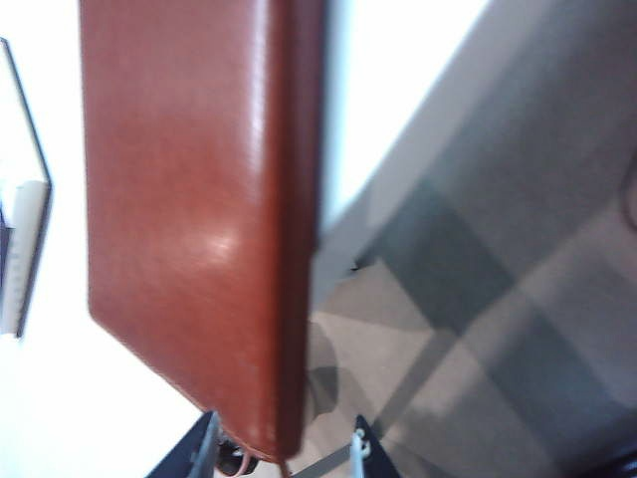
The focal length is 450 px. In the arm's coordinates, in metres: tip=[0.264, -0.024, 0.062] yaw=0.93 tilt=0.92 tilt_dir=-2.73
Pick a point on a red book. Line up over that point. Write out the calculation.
Red book: pixel (200, 199)
Spot straight below the gripper: (335, 392)
Offset right in the picture ≈ -0.060 m
Offset up in the picture ≈ 0.042 m
Picture right, in the arm's axes = (cos(yaw), sin(yaw)) = (cos(0.93), sin(0.93)) = (0.598, 0.802)
Picture up, in the arm's axes = (-sin(yaw), cos(yaw)) = (-0.802, 0.598)
Move = offset right × picture right + offset up × picture up = -0.060 × (0.598, 0.802) + 0.042 × (-0.802, 0.598) = (-0.070, -0.023) m
Target = tip + move = (0.264, -0.024) + (-0.070, -0.023) = (0.194, -0.047) m
Length of the move = √((-0.070)² + (-0.023)²) = 0.074 m
Lined up before the move (within 0.02 m)? 0.074 ≥ 0.02, so no
